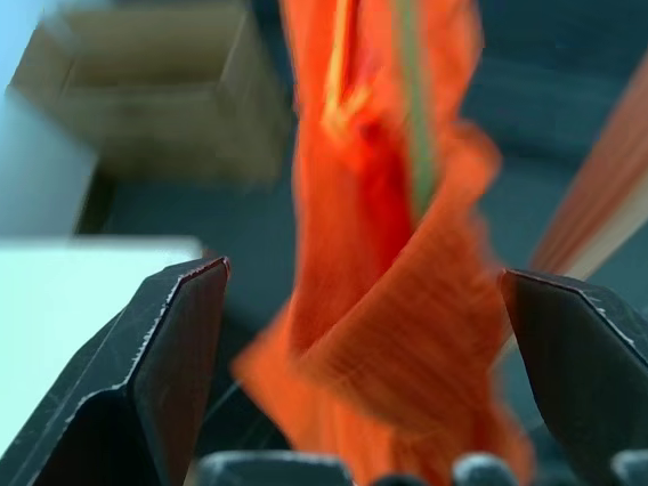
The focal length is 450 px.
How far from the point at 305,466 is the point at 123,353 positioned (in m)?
0.029

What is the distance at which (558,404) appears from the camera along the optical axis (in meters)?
0.082

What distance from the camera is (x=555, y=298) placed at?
83 millimetres

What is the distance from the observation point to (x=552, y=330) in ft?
0.275

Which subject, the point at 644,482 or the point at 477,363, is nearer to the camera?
the point at 644,482

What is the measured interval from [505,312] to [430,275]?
0.022 metres

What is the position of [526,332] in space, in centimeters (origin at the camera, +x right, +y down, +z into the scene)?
(4.2, 1.8, 9.1)

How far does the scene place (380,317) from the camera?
92 mm

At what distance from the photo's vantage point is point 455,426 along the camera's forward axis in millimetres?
103

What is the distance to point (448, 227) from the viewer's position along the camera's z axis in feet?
0.298

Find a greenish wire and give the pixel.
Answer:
(411, 100)

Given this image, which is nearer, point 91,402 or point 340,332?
point 91,402

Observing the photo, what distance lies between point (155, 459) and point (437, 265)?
61 mm

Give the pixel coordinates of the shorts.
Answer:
[371,260]

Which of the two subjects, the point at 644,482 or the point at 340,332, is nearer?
the point at 644,482

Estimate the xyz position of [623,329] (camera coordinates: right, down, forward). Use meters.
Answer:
(0.046, 0.013, 0.068)

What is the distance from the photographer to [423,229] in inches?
3.52

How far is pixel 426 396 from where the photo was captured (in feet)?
0.330

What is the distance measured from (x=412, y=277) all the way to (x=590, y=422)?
3.9 centimetres
